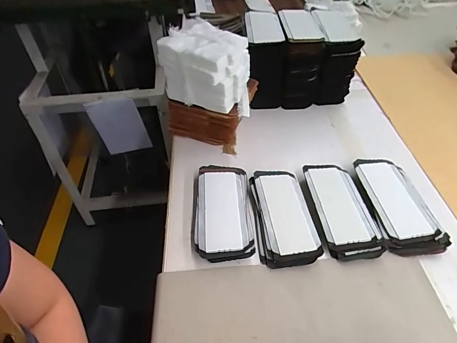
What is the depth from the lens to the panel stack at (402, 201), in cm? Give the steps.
Opposite edges: (360, 159), (426, 254)
Physical span across the line of sight ~ 18.9 cm
Span in pixels = sqrt((426 - 360)**2 + (254 - 159)**2) = 116 px
Focal length ~ 320 px
Distance from the camera = focal length * physical span / span in pixels = 320 * 18.9 / 116 = 52.1 cm
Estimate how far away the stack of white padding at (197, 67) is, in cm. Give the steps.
Opposite edges: (203, 19), (203, 108)
Physical span across the line of sight ~ 15.9 cm
Span in pixels = 108 - 19 = 89 px
Distance from the camera = focal length * physical span / span in pixels = 320 * 15.9 / 89 = 57.2 cm
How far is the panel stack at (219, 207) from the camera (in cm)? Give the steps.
Opposite edges: (213, 165), (225, 261)
Physical span across the line of sight ~ 15.4 cm
Span in pixels = sqrt((225 - 213)**2 + (261 - 165)**2) = 97 px
Distance from the camera = focal length * physical span / span in pixels = 320 * 15.4 / 97 = 50.8 cm
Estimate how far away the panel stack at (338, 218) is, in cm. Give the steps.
Opposite edges: (328, 164), (358, 259)
Physical span across the line of sight ~ 16.1 cm
Span in pixels = sqrt((358 - 328)**2 + (259 - 164)**2) = 100 px
Distance from the camera = focal length * physical span / span in pixels = 320 * 16.1 / 100 = 51.5 cm
